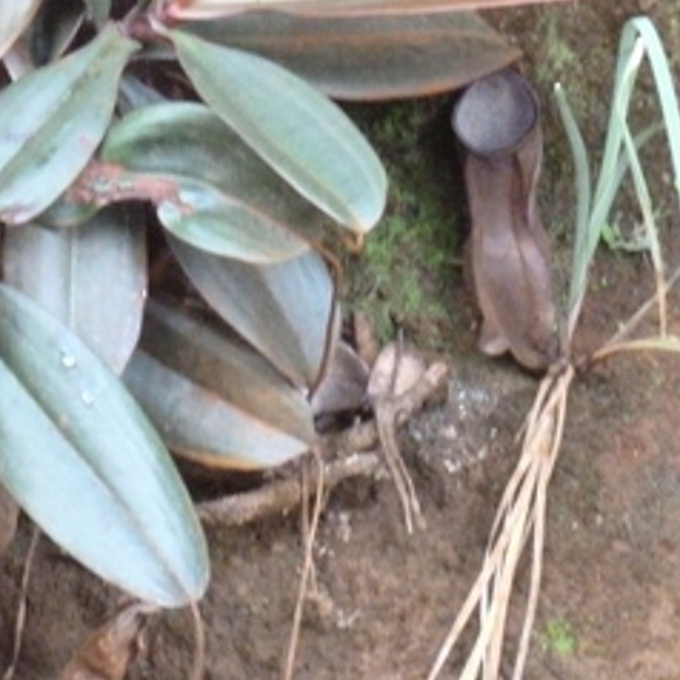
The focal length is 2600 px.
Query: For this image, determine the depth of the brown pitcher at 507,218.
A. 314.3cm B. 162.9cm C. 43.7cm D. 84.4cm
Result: D.
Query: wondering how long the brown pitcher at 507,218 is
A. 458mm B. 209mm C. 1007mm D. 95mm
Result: D.
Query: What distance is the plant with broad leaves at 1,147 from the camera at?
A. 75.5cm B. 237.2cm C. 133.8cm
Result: A.
